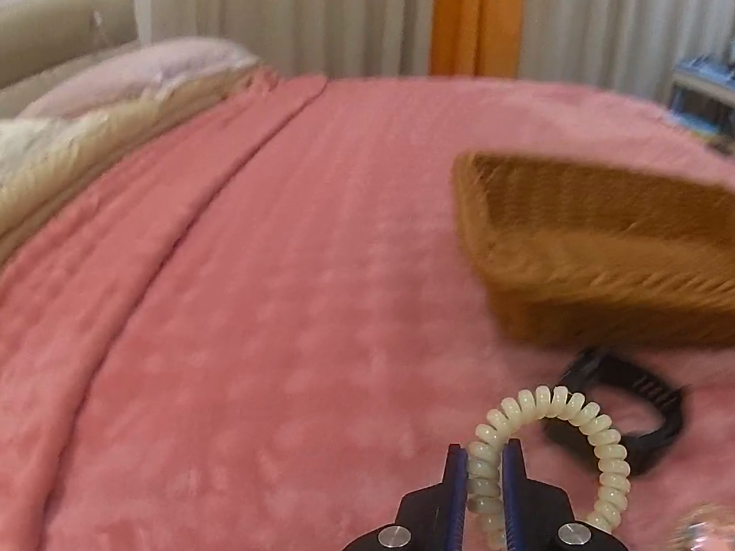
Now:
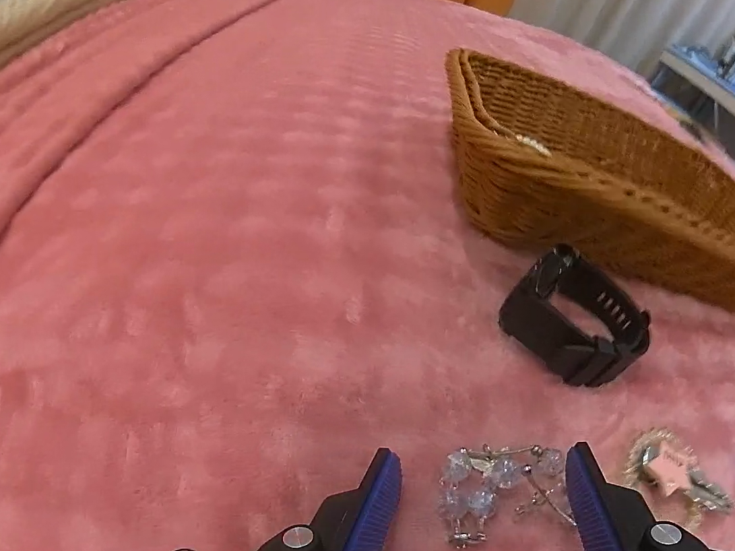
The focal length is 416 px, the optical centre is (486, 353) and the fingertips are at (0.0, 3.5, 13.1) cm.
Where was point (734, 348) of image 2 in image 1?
out of view
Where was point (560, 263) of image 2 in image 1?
[587, 370]
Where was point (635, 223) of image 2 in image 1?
[653, 309]
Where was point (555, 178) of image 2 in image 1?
[562, 295]
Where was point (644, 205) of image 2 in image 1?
[656, 290]
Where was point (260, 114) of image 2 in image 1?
[295, 257]
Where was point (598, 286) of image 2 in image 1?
[635, 373]
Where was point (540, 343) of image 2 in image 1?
[580, 447]
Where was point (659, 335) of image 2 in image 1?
[705, 404]
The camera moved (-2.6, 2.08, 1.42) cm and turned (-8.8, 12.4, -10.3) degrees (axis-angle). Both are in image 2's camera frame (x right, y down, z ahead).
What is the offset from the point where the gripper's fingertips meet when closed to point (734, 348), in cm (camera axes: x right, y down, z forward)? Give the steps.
Match in image 1: out of view, so can't triangulate
Depth by eye ≈ 24.8 cm
Right of the camera ≈ 17.0 cm
Down from the camera ≈ -0.4 cm
Offset = (right, down, depth) − fingertips = (17.0, -0.4, 24.8) − (0.0, 3.5, 13.1) = (17.0, -3.9, 11.7) cm
Is that point where the fingertips would close? no
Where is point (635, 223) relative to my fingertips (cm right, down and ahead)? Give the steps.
Match in image 1: (653, 309)
Lens distortion: significant, but it mostly cancels in the depth
Corrected for the turn = (653, 309) rotated by (8.8, -12.4, 10.3) degrees = (569, 270)
Disparity in x = 569 − 635 = -66 px
Pixels from centre = 569 − 486 = 83 px
Depth = (focal length × move right − pixels from centre × move ahead) / disparity = (416 × (-2.6) − 83 × 1.42) / (-66) = (-1081.6 − 117.86) / (-66) = -1199.46 / (-66) = 18.2 cm
Right of the camera ≈ 7.1 cm
Down from the camera ≈ -6.2 cm
Offset = (right, down, depth) − fingertips = (7.1, -6.2, 18.2) − (0.0, 3.5, 13.1) = (7.1, -9.7, 5.1) cm
Is that point where the fingertips would close? no
